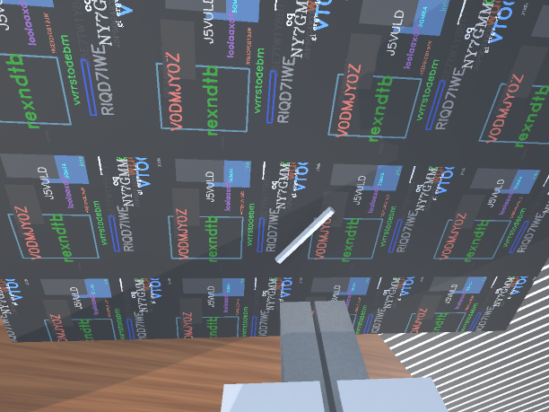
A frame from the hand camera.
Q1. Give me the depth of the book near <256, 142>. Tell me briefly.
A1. 14.4 centimetres, roughly.

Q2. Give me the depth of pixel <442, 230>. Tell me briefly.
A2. 17.4 centimetres, roughly.

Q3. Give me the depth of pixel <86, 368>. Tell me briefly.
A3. 23.1 centimetres, roughly.

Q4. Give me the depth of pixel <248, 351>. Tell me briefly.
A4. 23.5 centimetres, roughly.

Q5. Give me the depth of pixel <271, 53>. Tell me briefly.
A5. 12.7 centimetres, roughly.

